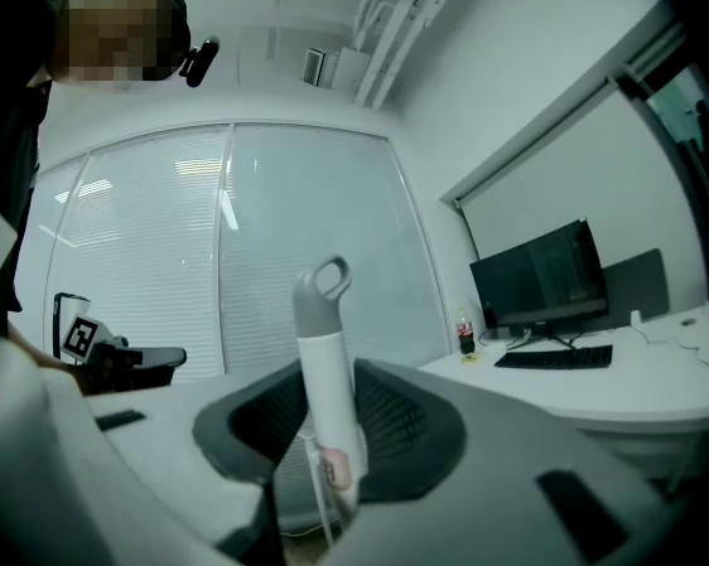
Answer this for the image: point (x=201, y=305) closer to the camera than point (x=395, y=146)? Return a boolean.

True

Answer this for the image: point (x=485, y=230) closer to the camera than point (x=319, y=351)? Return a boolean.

False

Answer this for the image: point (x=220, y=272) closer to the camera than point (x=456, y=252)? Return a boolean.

True

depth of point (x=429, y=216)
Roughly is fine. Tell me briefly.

121 cm or so.

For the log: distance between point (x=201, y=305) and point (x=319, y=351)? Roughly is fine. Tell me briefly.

Roughly 84 cm.

